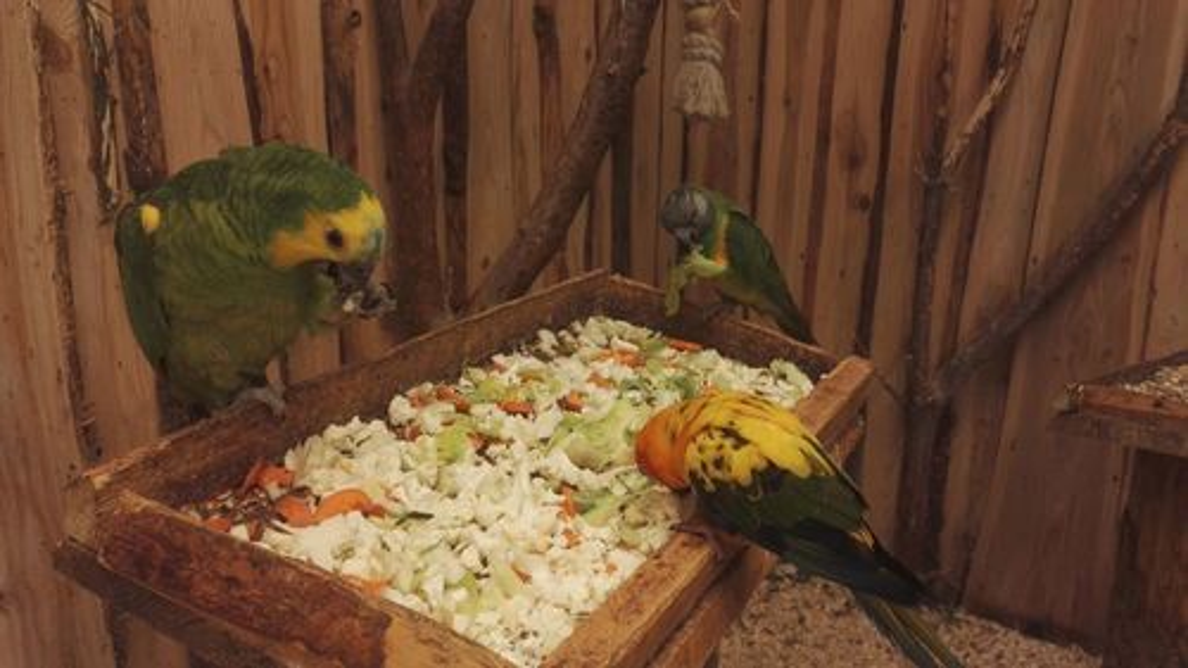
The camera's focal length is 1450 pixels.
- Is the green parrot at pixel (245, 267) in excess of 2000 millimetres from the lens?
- No
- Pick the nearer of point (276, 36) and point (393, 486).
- Point (393, 486)
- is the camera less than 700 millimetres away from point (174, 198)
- No
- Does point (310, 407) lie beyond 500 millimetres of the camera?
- Yes
